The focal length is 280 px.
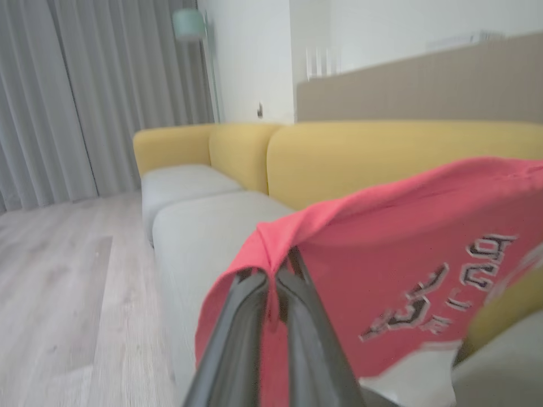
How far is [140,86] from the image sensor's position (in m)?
3.064

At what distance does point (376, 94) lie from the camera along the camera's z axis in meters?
1.151

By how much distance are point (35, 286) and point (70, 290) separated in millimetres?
237

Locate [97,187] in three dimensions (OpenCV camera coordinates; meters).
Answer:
(-1.968, -0.184, 3.100)

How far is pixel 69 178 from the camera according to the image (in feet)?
9.673

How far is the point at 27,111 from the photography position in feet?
8.769

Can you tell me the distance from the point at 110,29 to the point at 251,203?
9.429 ft

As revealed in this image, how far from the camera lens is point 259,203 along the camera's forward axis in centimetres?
123.5

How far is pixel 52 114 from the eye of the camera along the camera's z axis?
2.763 metres

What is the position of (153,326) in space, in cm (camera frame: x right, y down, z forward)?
(-45.3, 47.1, 102.8)

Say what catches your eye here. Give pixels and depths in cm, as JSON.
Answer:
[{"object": "grey seat", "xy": [203, 226], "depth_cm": 99.3}, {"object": "garment", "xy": [418, 226], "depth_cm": 13.7}, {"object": "yellow backrest", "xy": [389, 153], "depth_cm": 76.6}]

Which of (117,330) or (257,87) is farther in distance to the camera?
(257,87)

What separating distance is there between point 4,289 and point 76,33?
259.6 cm

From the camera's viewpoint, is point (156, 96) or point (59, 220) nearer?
point (59, 220)

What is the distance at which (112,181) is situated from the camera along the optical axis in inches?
124.14

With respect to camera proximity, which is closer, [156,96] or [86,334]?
[86,334]

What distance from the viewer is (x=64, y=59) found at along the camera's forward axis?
2731 mm

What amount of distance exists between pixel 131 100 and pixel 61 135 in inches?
31.46
